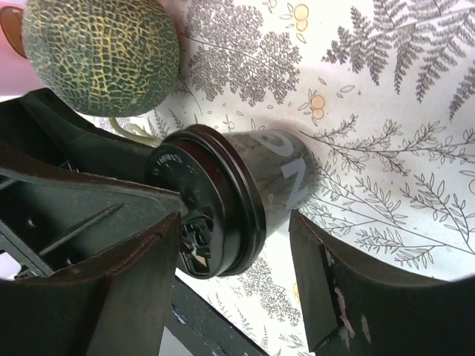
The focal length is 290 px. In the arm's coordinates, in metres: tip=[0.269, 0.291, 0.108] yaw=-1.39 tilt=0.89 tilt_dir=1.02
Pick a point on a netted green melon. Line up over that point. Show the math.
Netted green melon: at (106, 55)
Going straight down, the gripper lands at: (235, 218)
Error right in the image ≈ -0.126 m
Error up in the image ≈ 0.085 m
Image right, in the arm's axes = (cos(yaw), sin(yaw)) = (cos(-1.39), sin(-1.39)) = (0.180, -0.984)
Image up, in the arm's axes = (-sin(yaw), cos(yaw)) = (0.984, 0.180)
Move = error right × image right + error up × image up = -0.126 × (0.180, -0.984) + 0.085 × (0.984, 0.180) = (0.061, 0.139) m
New position = tip + move = (0.269, 0.291) + (0.061, 0.139) = (0.330, 0.430) m
Distance to move = √(0.061² + 0.139²) = 0.152 m
Already lined up (within 0.02 m)? 0.152 ≥ 0.02, so no
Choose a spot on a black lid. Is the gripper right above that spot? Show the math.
Black lid: at (195, 163)
Going straight down, the gripper lands at: (235, 218)
Error right in the image ≈ -0.014 m
Error up in the image ≈ 0.029 m
Image right, in the arm's axes = (cos(yaw), sin(yaw)) = (cos(-1.39), sin(-1.39)) = (0.180, -0.984)
Image up, in the arm's axes = (-sin(yaw), cos(yaw)) = (0.984, 0.180)
Move = error right × image right + error up × image up = -0.014 × (0.180, -0.984) + 0.029 × (0.984, 0.180) = (0.026, 0.019) m
New position = tip + move = (0.269, 0.291) + (0.026, 0.019) = (0.295, 0.310) m
Distance to move = √(0.026² + 0.019²) = 0.032 m
Lined up (within 0.02 m)? 0.032 ≥ 0.02, so no
